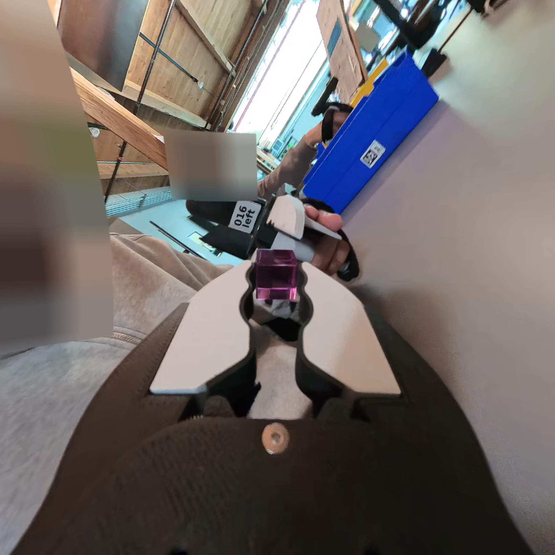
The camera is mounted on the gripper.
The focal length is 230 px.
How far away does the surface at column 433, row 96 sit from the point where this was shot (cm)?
41.2
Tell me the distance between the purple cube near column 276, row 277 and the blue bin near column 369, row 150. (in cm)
44.5
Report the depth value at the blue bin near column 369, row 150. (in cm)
45.8
